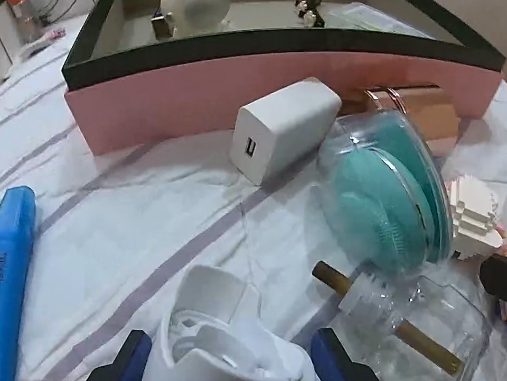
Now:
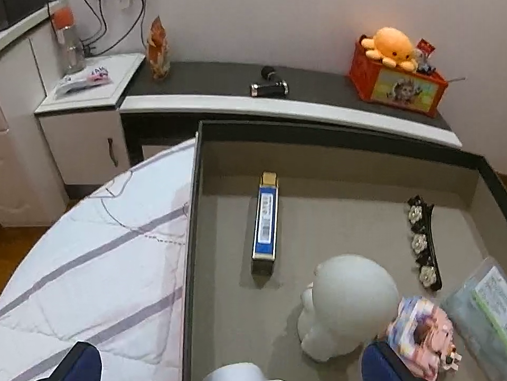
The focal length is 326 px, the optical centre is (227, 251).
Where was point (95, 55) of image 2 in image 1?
[52, 22]
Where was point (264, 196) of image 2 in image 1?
hidden
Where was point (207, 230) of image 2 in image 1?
[124, 31]
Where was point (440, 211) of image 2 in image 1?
[331, 4]
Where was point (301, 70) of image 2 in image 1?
out of view
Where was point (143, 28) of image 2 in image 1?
out of view
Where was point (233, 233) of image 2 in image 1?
[144, 28]
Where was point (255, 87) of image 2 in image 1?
hidden
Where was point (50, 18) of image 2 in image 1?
out of view
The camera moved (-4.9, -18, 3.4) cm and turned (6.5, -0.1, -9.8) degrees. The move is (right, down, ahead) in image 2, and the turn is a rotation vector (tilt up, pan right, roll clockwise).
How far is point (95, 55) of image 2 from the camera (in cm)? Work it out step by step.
Same point in image 1: (52, 22)
Lens distortion: too large to triangulate
Estimated depth ≈ 103.9 cm
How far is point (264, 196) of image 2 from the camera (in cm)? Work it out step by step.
Same point in image 1: hidden, so can't triangulate
Estimated depth ≈ 23.6 cm
